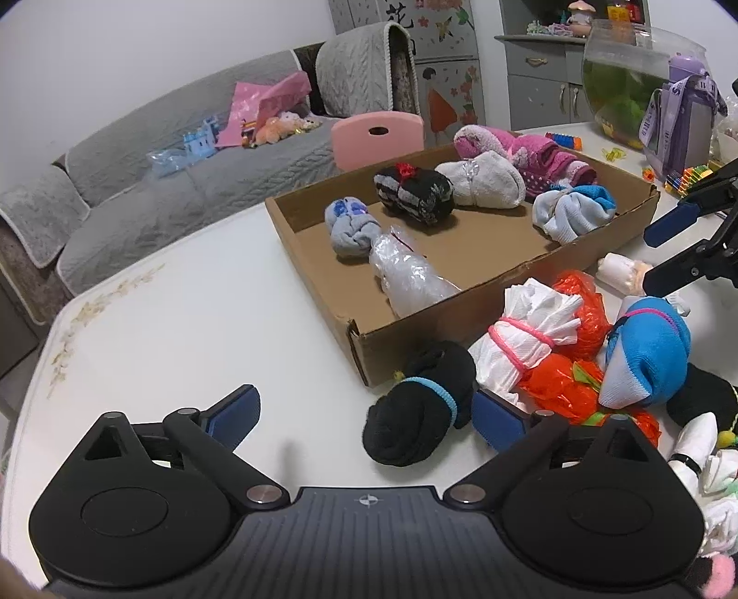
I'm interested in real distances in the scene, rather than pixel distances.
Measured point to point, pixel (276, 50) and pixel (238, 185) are 905 mm apart.
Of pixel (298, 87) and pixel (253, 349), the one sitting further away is pixel (298, 87).
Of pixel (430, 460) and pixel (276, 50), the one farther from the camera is pixel (276, 50).
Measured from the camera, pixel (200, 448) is 74 mm away.
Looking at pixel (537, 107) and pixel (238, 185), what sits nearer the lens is pixel (238, 185).
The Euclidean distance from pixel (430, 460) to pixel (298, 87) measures 1399 mm.
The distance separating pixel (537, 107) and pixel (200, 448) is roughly 1534 mm.
